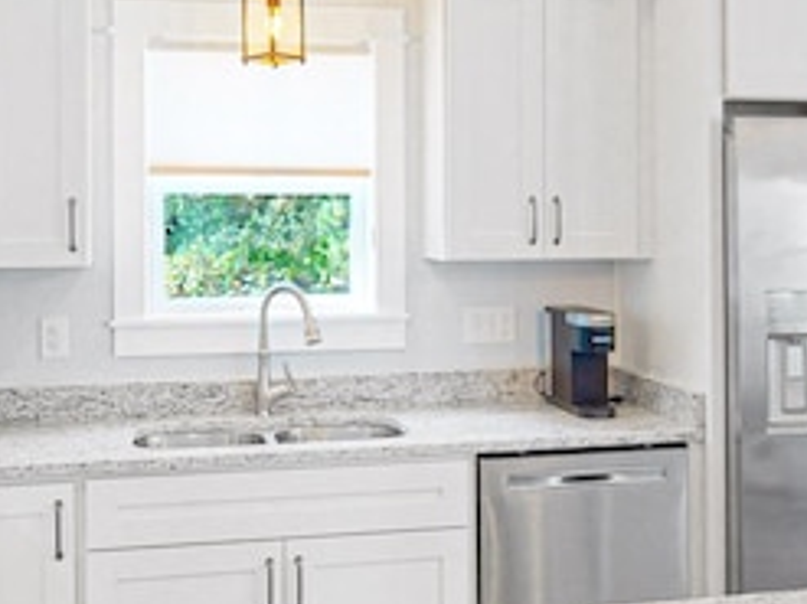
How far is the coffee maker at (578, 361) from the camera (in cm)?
358.6
